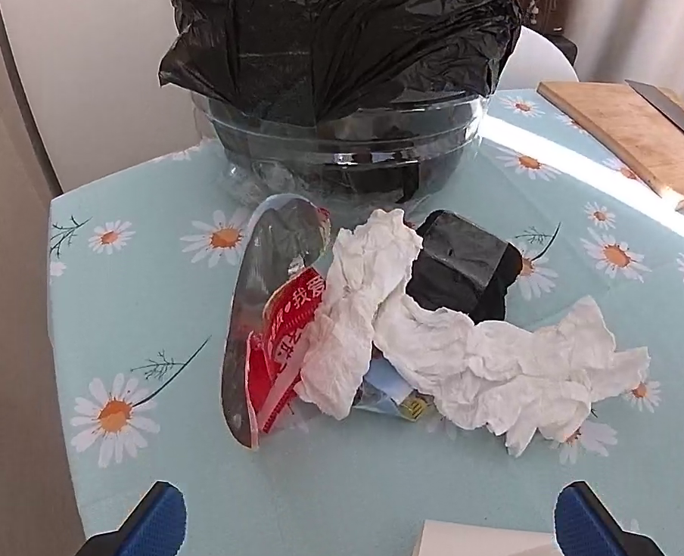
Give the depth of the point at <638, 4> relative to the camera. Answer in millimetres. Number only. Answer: 859
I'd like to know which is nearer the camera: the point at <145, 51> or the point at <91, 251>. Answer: point at <91, 251>
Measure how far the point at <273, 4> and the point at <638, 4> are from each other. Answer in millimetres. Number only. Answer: 1161
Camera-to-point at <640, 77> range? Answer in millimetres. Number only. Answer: 958
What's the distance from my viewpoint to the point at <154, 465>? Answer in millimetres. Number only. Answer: 234
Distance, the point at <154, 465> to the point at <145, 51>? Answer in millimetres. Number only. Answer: 1228
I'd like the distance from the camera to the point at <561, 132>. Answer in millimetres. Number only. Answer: 494
